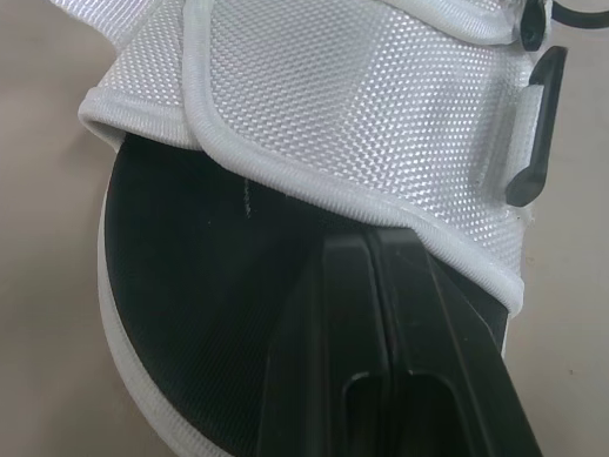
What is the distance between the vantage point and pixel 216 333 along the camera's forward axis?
3.57 inches

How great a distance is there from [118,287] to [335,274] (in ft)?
0.163

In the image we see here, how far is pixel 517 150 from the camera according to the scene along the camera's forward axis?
97 mm

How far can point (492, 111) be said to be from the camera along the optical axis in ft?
0.357

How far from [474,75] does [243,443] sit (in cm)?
9.4

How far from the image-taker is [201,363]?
0.088 m

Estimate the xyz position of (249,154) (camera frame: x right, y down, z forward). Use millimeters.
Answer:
(-11, -14, 90)

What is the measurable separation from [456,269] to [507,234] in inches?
0.82

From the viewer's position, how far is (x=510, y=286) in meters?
0.095

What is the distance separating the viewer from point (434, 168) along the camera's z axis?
0.095m

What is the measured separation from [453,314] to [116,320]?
0.067 m

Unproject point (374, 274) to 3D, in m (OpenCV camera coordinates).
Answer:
(0.010, 0.007, 0.068)

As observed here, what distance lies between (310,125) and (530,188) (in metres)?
0.047

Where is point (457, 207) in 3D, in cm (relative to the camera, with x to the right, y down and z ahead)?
(3.2, -0.4, 9.5)

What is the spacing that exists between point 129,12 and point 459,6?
0.091 m

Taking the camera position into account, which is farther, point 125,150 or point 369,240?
point 125,150

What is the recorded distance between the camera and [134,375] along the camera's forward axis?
9.2 cm

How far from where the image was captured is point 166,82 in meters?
0.105

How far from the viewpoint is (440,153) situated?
97mm

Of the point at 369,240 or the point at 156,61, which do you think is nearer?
the point at 369,240
